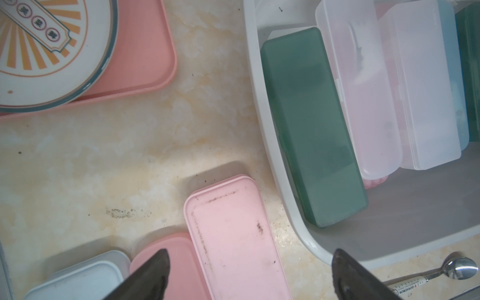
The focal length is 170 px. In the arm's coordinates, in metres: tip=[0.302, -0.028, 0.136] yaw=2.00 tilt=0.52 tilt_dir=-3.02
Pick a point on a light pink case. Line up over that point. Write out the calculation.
Light pink case: at (233, 233)
Spot straight below the gripper: (230, 206)
Offset right in the image ≈ 0.005 m
Offset up in the image ≈ -0.028 m
Image right, in the arm's axes = (cos(yaw), sin(yaw)) = (cos(2.00), sin(2.00)) = (-0.416, 0.909)
Image up, in the arm's axes = (-sin(yaw), cos(yaw)) = (-0.909, -0.416)
Move = offset right × image right + offset up × image up = 0.005 × (-0.416, 0.909) + (-0.028) × (-0.909, -0.416) = (0.023, 0.016) m
Goal = tip + move = (0.302, -0.028) + (0.023, 0.016) = (0.325, -0.012) m
Length of the move = √(0.023² + 0.016²) = 0.028 m
Lined up to begin with (within 0.02 m)? 0.028 ≥ 0.02, so no
